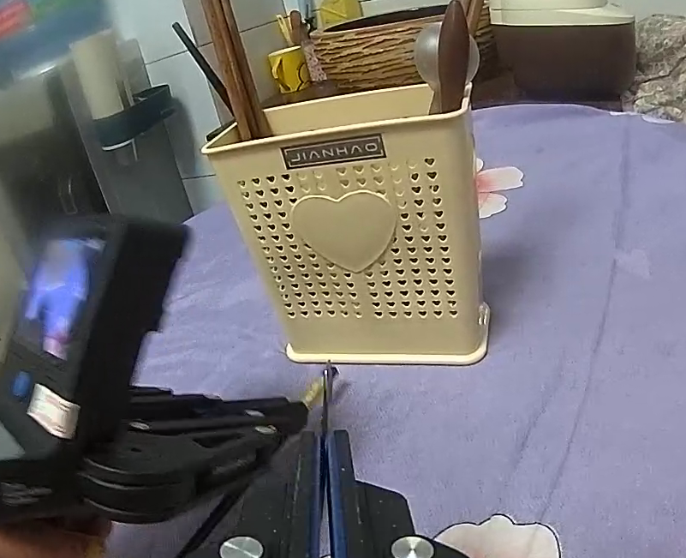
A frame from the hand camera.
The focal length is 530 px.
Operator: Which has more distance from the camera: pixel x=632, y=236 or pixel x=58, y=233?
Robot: pixel x=632, y=236
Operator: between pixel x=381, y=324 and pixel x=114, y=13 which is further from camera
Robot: pixel x=114, y=13
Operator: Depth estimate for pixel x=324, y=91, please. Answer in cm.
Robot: 112.3
